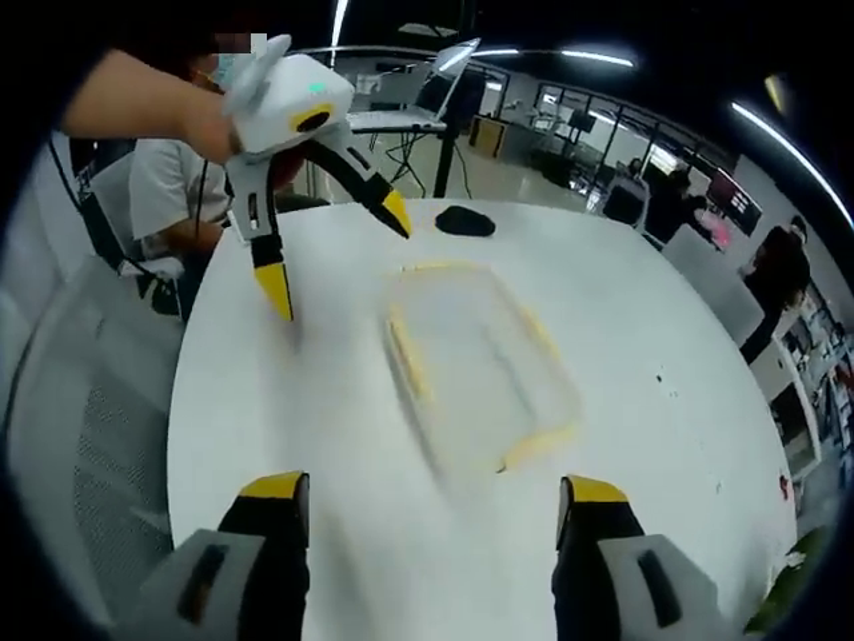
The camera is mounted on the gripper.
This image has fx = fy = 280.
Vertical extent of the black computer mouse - 29 mm.
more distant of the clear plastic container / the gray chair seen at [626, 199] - The gray chair.
